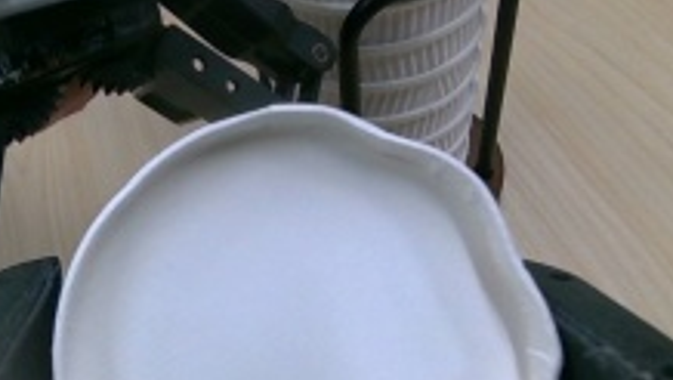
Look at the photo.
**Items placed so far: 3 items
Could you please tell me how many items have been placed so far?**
So far, 3 items have been placed.

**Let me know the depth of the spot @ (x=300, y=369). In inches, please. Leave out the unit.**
2.9

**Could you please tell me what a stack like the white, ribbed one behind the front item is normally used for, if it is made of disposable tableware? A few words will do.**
Serving food or drinks

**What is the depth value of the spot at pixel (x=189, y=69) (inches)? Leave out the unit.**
6.4

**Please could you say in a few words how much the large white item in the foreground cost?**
Can't tell from the photo

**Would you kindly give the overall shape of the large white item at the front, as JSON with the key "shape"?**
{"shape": "roughly round"}

